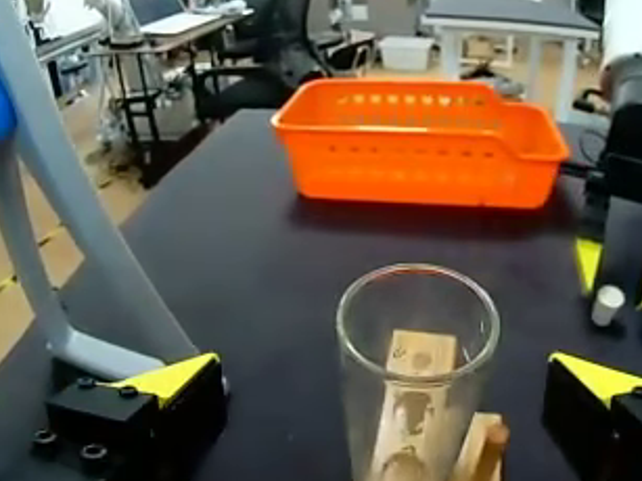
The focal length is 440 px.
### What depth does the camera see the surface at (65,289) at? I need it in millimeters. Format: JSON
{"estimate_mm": 387}

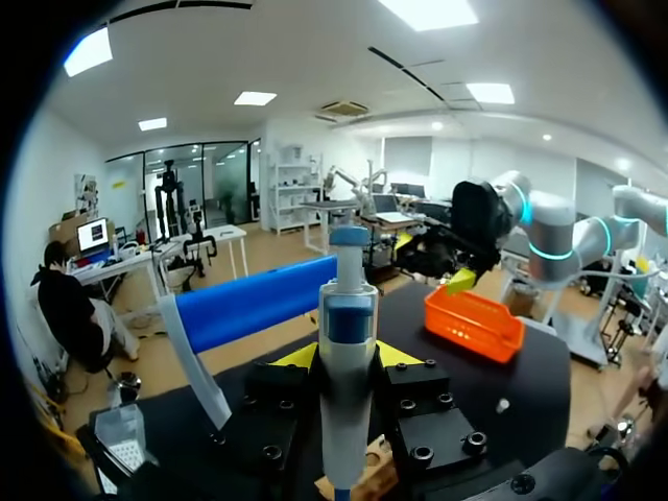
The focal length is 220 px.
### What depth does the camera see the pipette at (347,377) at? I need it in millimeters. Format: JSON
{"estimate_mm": 89}

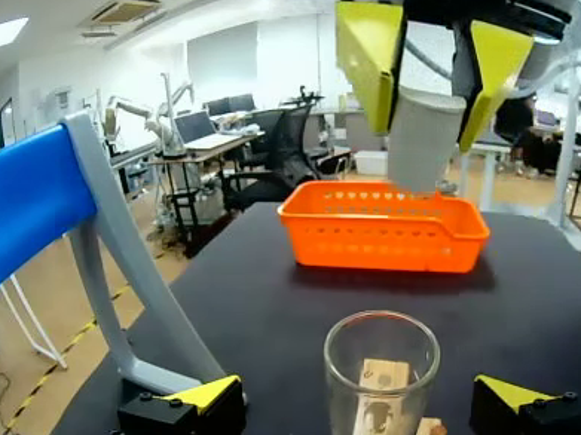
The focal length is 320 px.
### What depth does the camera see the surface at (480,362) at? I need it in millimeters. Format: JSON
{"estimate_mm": 250}

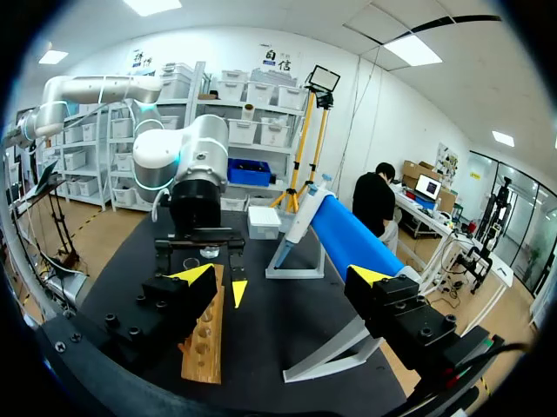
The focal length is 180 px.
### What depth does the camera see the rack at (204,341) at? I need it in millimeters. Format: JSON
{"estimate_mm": 193}

